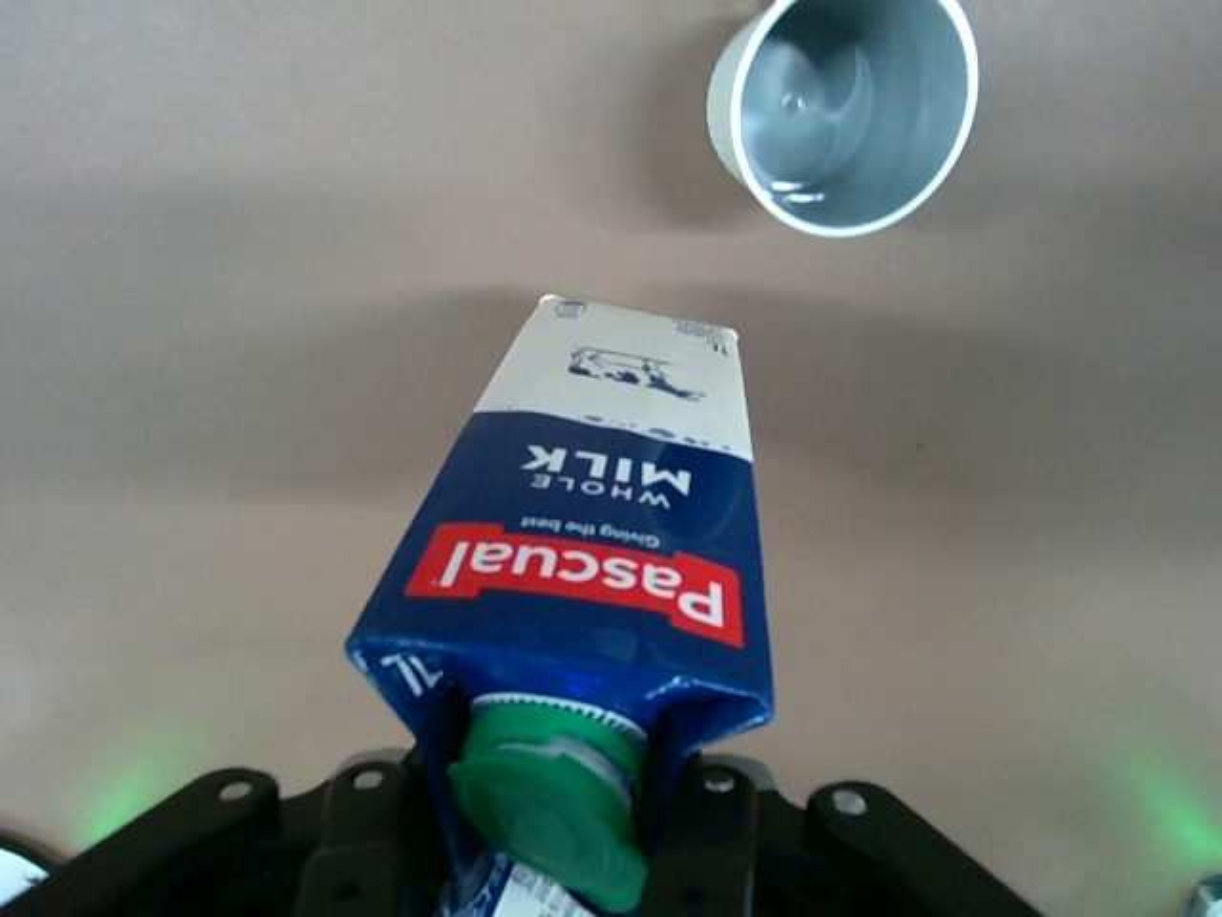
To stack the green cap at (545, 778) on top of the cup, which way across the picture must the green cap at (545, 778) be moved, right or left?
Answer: right
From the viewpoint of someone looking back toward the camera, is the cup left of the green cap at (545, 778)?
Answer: yes
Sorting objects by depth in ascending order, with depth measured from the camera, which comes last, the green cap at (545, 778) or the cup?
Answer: the cup
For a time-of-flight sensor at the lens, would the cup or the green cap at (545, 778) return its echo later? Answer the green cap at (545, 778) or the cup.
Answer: the cup
